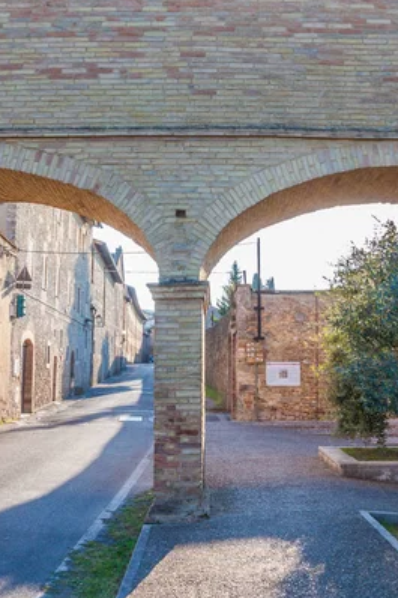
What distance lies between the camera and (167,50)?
25.8 ft

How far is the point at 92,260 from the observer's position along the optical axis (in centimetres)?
3423

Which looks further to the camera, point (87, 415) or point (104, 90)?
point (87, 415)

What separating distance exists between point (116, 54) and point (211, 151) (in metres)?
1.56

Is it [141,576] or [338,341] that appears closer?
[141,576]

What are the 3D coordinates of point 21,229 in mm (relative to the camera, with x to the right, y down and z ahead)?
(-4830, -1909, 19424)

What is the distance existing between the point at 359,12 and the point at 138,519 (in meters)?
6.13

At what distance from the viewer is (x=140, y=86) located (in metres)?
7.81

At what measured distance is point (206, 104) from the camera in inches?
305

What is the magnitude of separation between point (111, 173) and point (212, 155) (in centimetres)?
110

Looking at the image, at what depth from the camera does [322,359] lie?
1887 centimetres

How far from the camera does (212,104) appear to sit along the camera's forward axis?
775 cm

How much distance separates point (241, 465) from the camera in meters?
10.9

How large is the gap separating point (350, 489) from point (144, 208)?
14.0 feet

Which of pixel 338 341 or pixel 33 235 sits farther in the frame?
pixel 33 235

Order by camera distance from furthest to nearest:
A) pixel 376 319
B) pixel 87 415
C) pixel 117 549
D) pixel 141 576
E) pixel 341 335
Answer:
1. pixel 87 415
2. pixel 341 335
3. pixel 376 319
4. pixel 117 549
5. pixel 141 576

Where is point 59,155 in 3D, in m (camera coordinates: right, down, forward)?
(-1.52, -1.56, 7.69)

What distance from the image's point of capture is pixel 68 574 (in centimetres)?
588

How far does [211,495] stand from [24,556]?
259cm

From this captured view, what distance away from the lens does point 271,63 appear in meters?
7.83

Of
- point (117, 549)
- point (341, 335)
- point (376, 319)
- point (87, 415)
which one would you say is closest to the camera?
point (117, 549)

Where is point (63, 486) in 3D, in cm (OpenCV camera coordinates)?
(-179, 248, 959)

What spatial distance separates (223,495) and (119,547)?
1998mm
